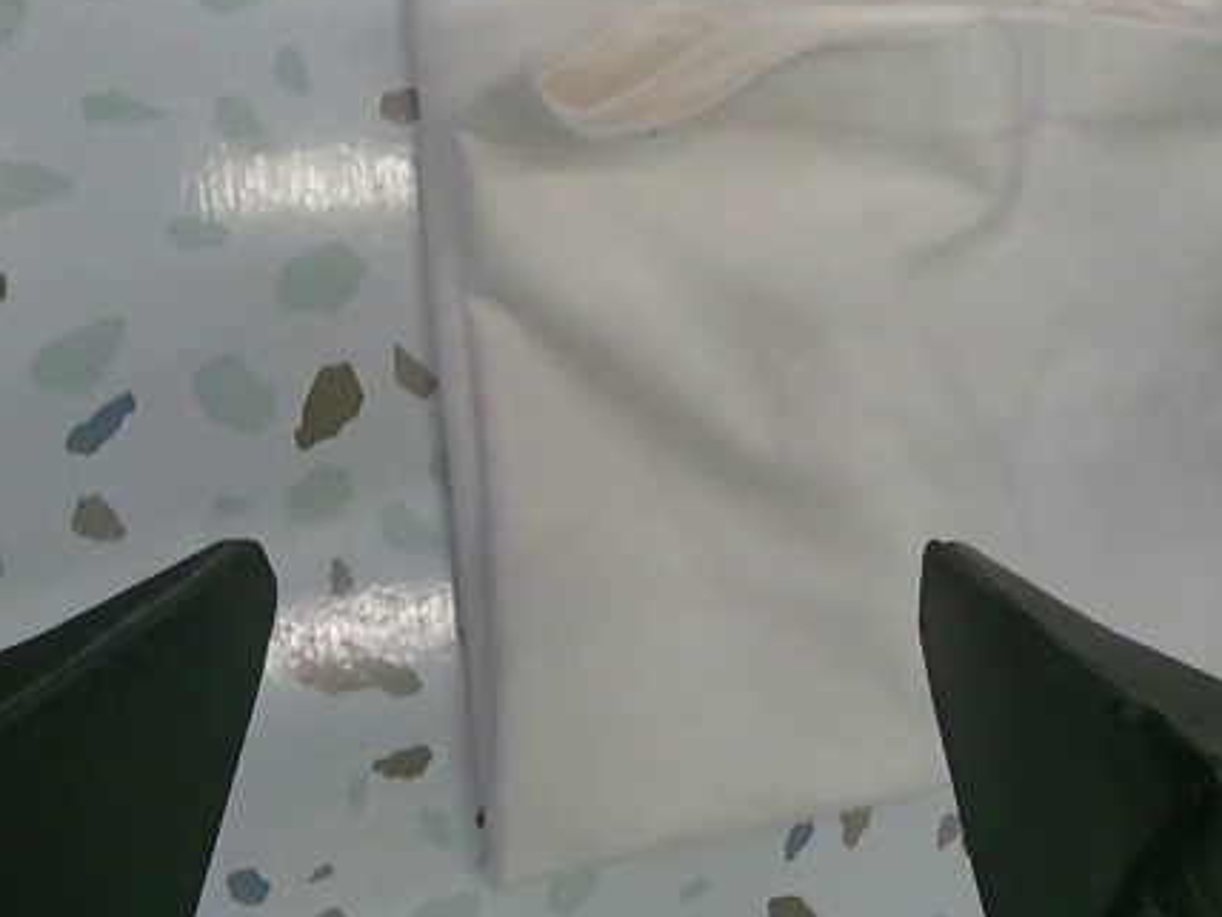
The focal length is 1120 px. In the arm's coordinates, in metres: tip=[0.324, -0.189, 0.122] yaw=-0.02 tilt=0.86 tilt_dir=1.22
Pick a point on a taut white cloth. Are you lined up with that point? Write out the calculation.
Taut white cloth: at (857, 64)
Where the gripper would land if it went straight down: (430, 467)
Offset right in the image ≈ 0.085 m
Offset up in the image ≈ 0.090 m
Image right, in the arm's axes = (cos(yaw), sin(yaw)) = (cos(-0.02), sin(-0.02)) = (1.000, -0.020)
Image up, in the arm's axes = (-sin(yaw), cos(yaw)) = (0.020, 1.000)
Move = offset right · image right + offset up · image up = 0.085 · (1.000, -0.020) + 0.090 · (0.020, 1.000) = (0.087, 0.088) m
New position = tip + move = (0.324, -0.189) + (0.087, 0.088) = (0.411, -0.101) m
Distance to move = √(0.087² + 0.088²) = 0.124 m
Lined up (within 0.02 m)? 0.124 ≥ 0.02, so no
